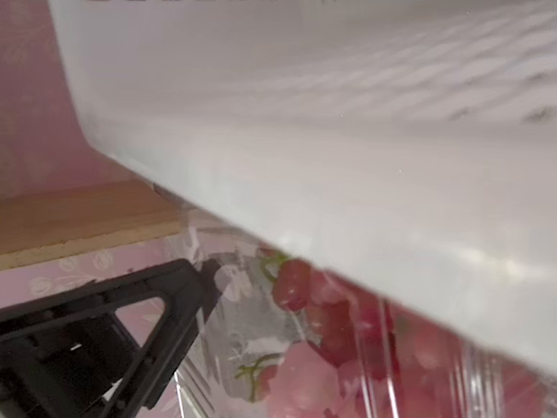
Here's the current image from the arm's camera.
Question: How far does the surface at 140,398 lie from the point of view of this shot in cm? Digits only.
Answer: 16.8

Question: How far does the surface at 209,186 lie from the point of view of this shot in cm? Digits only.
Answer: 8.9

Question: What's the distance from my viewpoint to the surface at 194,406 in cm? Digits only.
Answer: 66.1

Question: Of the surface at 27,358 and the surface at 308,210, is the latter farther from the camera? Answer yes or no.
Answer: No.

Question: The surface at 47,185 — depth in cm? Digits only.
Answer: 62.2

Question: How far is the surface at 308,210 to the surface at 194,406 in cm? Digits only.
Answer: 66.4

Question: How far is it from the surface at 168,154 over to the surface at 47,185 in cm? Digits only.
Answer: 56.5

Question: distance camera the surface at 168,154
I need it in cm. Digits only.
Answer: 11.2

